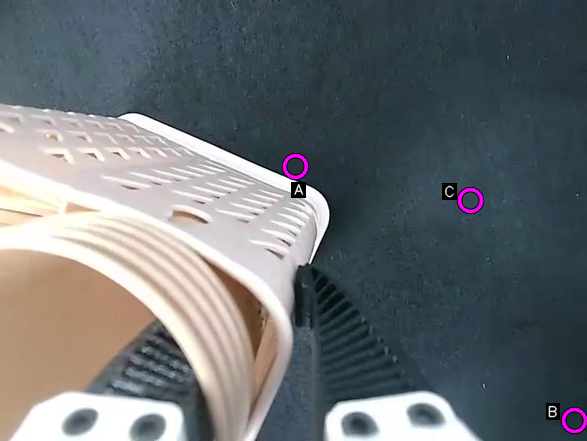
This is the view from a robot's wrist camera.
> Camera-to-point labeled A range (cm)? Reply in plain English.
That's 24.1 centimeters.
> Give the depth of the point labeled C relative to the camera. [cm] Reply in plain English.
22.8 centimeters.
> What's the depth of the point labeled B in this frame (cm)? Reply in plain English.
25.0 centimeters or so.
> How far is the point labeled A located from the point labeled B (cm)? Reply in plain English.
I get 22.8 centimeters.
